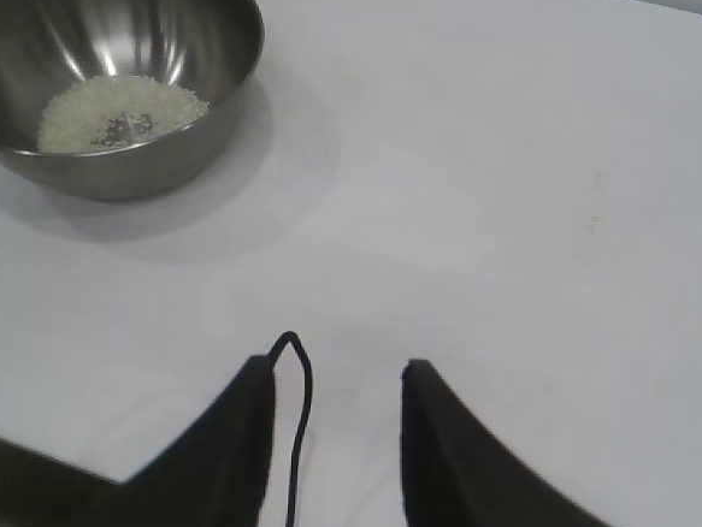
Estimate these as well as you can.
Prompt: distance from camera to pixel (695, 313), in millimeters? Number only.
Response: 345

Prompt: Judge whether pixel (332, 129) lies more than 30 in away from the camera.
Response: No.

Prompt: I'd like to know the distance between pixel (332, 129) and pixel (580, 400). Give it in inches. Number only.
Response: 8.7

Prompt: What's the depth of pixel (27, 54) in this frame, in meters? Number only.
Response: 0.389

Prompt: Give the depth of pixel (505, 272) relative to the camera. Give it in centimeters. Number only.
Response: 35.3

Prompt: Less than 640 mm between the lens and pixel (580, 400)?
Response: Yes.

